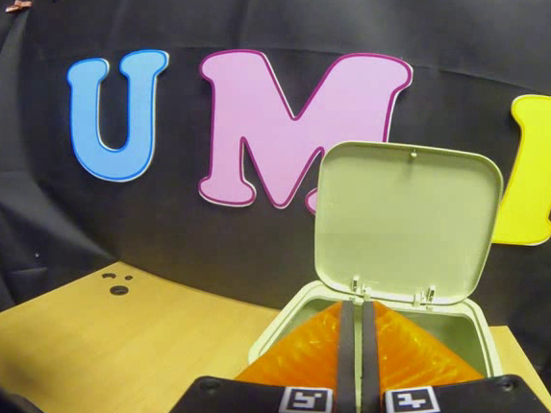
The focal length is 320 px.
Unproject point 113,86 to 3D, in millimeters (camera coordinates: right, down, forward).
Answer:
(-350, -252, 524)

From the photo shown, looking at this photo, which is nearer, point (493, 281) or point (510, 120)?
point (510, 120)

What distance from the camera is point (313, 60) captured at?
405mm

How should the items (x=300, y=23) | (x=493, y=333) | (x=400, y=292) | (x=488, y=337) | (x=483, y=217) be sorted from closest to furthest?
(x=488, y=337) < (x=483, y=217) < (x=400, y=292) < (x=300, y=23) < (x=493, y=333)

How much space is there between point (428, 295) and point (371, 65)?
0.356 m

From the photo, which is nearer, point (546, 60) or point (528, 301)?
point (546, 60)

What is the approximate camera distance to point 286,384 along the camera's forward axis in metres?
0.082

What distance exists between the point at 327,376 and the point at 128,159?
0.613m

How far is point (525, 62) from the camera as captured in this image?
29.4cm

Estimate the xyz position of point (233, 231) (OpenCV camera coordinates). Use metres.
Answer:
(-0.082, 0.056, 0.586)

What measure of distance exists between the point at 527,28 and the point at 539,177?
0.281 m

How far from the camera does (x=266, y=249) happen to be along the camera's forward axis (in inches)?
22.83

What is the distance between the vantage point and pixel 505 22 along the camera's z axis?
28.1cm

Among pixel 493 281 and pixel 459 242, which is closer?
pixel 459 242

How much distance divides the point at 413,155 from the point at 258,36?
0.332 metres

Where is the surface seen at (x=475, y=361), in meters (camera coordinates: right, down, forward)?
(0.173, 0.179, 0.214)

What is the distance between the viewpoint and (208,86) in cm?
47.3

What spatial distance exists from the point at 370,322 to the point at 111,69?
660mm

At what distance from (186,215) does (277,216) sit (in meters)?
0.198

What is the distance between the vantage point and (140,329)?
0.561 meters

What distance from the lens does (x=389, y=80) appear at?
37.8cm

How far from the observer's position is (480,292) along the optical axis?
1.621 ft

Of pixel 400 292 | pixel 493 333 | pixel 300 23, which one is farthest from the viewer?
pixel 493 333
